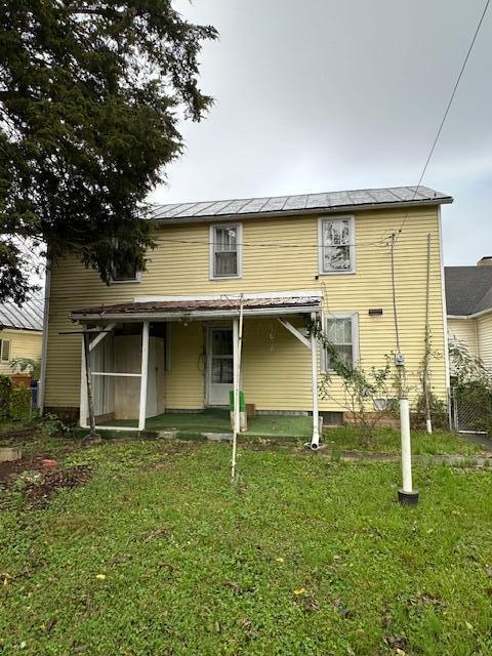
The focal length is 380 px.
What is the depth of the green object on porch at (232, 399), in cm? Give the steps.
Edges: (241, 390), (241, 412)
Actual span ≈ 36.8 cm
Apparent span = 412 − 390 = 22 px
Distance from the camera = focal length × actual span ÷ apparent span = 380 × 36.8 ÷ 22 = 635.6 cm
